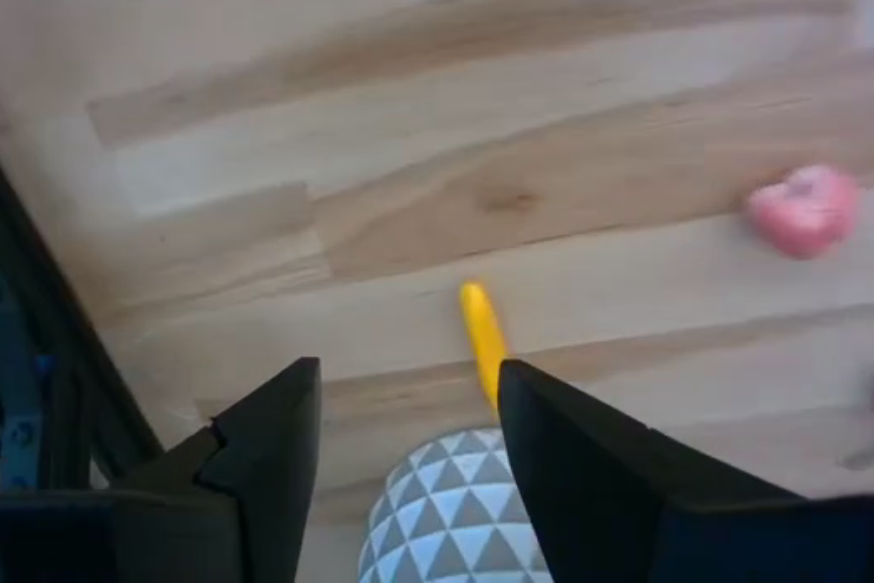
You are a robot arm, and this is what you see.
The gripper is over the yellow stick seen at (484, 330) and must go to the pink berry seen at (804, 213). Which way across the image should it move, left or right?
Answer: right
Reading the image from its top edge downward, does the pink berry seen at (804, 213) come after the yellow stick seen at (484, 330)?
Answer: no
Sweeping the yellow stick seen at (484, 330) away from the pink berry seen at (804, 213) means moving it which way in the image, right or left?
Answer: left
